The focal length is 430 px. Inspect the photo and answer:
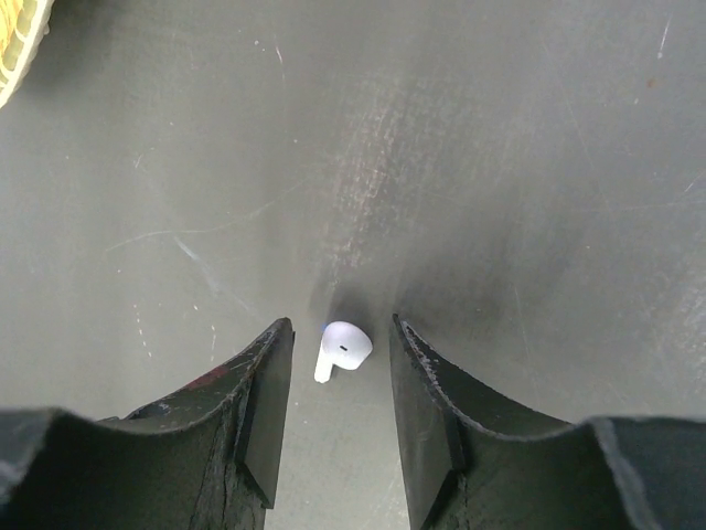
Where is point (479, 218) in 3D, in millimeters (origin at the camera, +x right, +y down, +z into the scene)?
(38, -15, 128)

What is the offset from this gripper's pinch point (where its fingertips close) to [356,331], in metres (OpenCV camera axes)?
(0.005, 0.002, 0.004)

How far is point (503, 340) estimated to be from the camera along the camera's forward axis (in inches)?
5.31

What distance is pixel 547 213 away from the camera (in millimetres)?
120

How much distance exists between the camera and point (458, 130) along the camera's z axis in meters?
0.124

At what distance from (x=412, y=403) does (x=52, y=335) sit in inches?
9.95

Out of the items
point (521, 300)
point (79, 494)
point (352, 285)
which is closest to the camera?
point (79, 494)

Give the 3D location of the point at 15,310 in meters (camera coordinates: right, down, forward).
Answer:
(-0.213, 0.027, 0.271)

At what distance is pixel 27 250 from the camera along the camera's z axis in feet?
0.806

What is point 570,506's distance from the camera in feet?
0.121

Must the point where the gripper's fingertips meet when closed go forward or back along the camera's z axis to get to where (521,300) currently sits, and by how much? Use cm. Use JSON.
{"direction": "back", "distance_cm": 2.0}

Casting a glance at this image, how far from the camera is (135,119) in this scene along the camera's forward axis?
0.180 metres

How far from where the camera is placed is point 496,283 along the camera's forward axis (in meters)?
0.131

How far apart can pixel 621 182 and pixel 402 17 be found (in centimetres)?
7.5

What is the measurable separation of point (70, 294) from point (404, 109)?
213 millimetres

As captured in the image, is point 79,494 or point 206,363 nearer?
point 79,494

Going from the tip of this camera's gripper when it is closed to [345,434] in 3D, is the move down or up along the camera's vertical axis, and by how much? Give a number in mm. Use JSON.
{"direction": "down", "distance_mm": 47}

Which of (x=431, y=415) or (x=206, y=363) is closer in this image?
(x=431, y=415)

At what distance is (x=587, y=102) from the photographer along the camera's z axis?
0.109 meters

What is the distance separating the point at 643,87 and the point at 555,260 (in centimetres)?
4.7

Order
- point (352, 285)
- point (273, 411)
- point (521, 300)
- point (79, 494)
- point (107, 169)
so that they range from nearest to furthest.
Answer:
1. point (79, 494)
2. point (273, 411)
3. point (521, 300)
4. point (352, 285)
5. point (107, 169)

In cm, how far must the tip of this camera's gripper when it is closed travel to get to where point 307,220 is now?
4.0

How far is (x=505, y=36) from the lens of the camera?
0.369ft

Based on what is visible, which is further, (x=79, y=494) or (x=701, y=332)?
(x=701, y=332)

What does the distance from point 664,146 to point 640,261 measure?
29 millimetres

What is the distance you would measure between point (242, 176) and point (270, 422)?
0.315 ft

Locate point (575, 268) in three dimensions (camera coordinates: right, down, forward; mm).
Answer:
(62, 0, 120)
